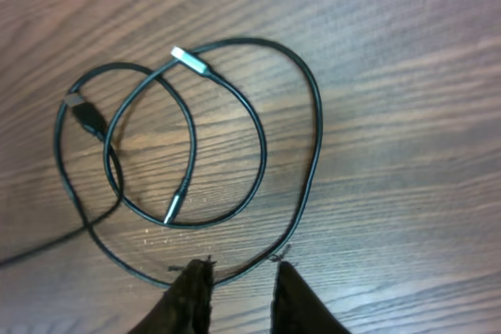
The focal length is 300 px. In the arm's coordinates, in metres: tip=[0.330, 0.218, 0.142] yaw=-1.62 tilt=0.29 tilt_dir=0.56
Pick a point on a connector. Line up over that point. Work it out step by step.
Connector: pixel (190, 60)
Going straight down, the gripper lands at: (280, 175)
Gap right in the picture ≈ -0.070 m
Gap up in the picture ≈ 0.088 m
Picture right, in the arm's axes = (cos(yaw), sin(yaw)) = (cos(-1.62), sin(-1.62)) = (-0.049, -0.999)
Picture up, in the arm's axes = (-sin(yaw), cos(yaw)) = (0.999, -0.049)
Move = gap right · picture right + gap up · picture up = -0.070 · (-0.049, -0.999) + 0.088 · (0.999, -0.049) = (0.091, 0.066) m
Target = tip + move = (0.330, 0.218) + (0.091, 0.066) = (0.421, 0.284) m
Distance to move = √(0.091² + 0.066²) = 0.112 m
Lined up to begin with (within 0.02 m)? 0.112 ≥ 0.02, so no
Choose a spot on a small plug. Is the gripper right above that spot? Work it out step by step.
Small plug: pixel (89, 117)
Going straight down, the gripper lands at: (280, 175)
Gap right in the picture ≈ -0.163 m
Gap up in the picture ≈ 0.044 m
Picture right, in the arm's axes = (cos(yaw), sin(yaw)) = (cos(-1.62), sin(-1.62)) = (-0.049, -0.999)
Picture up, in the arm's axes = (-sin(yaw), cos(yaw)) = (0.999, -0.049)
Move = gap right · picture right + gap up · picture up = -0.163 · (-0.049, -0.999) + 0.044 · (0.999, -0.049) = (0.052, 0.161) m
Target = tip + move = (0.330, 0.218) + (0.052, 0.161) = (0.382, 0.379) m
Distance to move = √(0.052² + 0.161²) = 0.169 m
Lined up (within 0.02 m)? 0.169 ≥ 0.02, so no
